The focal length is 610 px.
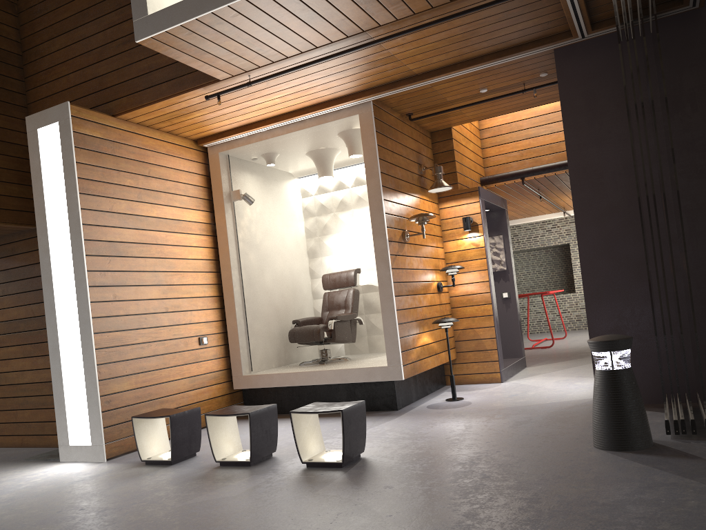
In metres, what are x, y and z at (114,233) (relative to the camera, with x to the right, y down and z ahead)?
(-2.15, -0.56, 5.51)

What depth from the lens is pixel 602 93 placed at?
5076mm

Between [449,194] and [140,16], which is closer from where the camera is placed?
[140,16]

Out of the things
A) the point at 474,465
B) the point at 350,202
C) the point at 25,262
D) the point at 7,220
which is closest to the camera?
the point at 474,465

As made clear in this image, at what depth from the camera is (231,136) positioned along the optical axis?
6460mm

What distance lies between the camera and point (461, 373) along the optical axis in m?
7.32

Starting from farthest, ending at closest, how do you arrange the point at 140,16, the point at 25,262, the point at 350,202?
the point at 350,202 > the point at 25,262 > the point at 140,16

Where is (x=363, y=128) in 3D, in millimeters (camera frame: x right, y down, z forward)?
(103, -1619, 5906)

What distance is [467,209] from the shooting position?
723cm

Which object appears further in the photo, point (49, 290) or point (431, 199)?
point (431, 199)

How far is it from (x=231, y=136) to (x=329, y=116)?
111 cm

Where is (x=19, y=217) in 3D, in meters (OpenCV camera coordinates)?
(-3.27, -0.76, 5.98)

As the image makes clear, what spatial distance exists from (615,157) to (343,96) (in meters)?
2.50

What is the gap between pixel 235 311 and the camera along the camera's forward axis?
6657mm

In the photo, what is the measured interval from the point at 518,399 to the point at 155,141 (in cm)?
439

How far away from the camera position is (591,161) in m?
5.13

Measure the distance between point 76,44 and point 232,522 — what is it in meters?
4.90

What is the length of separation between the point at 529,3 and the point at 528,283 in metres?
11.7

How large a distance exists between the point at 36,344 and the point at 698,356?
19.4ft

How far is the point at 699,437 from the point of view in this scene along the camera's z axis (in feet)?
12.5

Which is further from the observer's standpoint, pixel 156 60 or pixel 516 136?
pixel 516 136

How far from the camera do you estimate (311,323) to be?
24.3 ft

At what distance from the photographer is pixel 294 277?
307 inches
